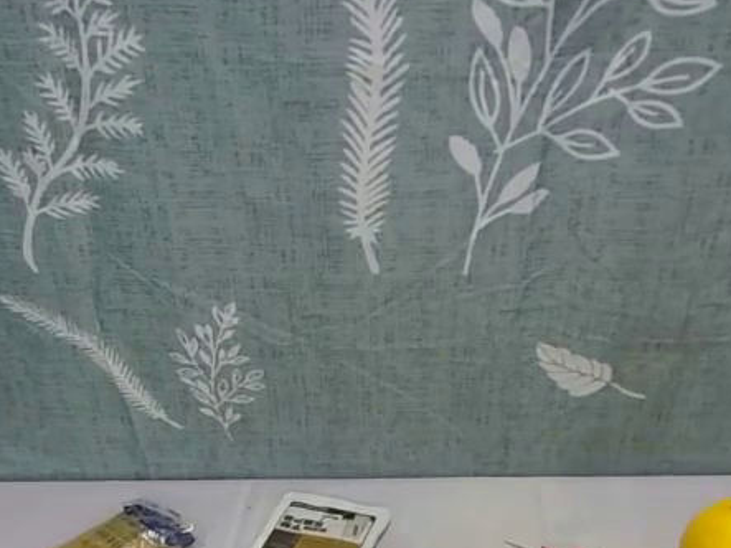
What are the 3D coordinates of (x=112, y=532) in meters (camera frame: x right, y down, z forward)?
(-0.204, 0.231, 0.635)

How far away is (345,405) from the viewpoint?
0.688m

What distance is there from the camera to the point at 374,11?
533 mm

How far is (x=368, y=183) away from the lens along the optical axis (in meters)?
0.588

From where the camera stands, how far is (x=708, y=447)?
715mm

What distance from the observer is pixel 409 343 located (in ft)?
2.148

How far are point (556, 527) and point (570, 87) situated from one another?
39.3 cm

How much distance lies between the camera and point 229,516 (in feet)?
2.240

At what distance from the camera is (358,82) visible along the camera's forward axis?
553mm

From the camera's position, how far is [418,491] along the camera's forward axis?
724 mm

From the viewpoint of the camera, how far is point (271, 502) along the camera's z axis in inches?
27.56

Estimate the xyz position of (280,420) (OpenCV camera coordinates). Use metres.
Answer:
(-0.074, 0.141, 0.696)

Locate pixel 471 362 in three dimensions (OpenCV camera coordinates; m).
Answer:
(0.087, 0.082, 0.667)
